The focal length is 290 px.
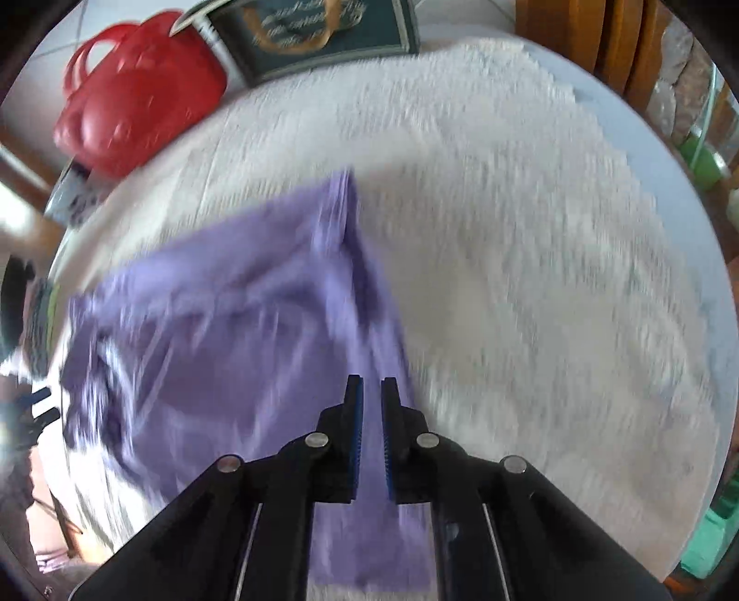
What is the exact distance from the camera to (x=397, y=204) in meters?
0.201

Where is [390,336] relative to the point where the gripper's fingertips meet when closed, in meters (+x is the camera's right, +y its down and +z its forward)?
(0.012, -0.018, 0.040)

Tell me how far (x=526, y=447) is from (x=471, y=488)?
0.106m

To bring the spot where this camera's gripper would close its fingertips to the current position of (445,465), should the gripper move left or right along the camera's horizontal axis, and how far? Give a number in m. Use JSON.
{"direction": "right", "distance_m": 0.020}

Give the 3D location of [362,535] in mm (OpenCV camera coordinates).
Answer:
(-3, 147, 137)

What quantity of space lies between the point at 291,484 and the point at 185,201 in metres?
0.338

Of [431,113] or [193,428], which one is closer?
[193,428]

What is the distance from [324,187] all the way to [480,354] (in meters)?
0.167

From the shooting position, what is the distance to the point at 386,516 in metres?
0.138

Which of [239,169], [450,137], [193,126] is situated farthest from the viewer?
[193,126]

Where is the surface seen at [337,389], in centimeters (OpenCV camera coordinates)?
(-1.8, 5.1, 16.6)

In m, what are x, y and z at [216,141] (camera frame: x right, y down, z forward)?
(-0.208, -0.226, 0.297)

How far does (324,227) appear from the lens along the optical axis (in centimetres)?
20.0

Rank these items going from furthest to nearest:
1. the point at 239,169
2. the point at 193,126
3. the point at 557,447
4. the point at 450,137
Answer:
the point at 193,126
the point at 239,169
the point at 450,137
the point at 557,447

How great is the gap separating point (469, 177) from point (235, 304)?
0.683ft

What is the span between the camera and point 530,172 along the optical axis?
0.610ft

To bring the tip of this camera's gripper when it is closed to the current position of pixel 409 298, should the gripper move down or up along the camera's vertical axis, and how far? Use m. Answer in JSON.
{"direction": "up", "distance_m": 0.041}

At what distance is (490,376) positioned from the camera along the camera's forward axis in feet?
0.494

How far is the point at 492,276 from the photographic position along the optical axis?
0.553 feet

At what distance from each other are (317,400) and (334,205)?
0.138m

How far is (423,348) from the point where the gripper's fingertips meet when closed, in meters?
0.050

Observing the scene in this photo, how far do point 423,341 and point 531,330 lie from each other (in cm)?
6.9

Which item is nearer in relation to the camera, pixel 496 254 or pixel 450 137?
pixel 496 254

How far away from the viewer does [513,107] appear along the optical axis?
213mm

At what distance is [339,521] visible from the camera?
0.143 meters

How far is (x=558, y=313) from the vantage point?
0.151m
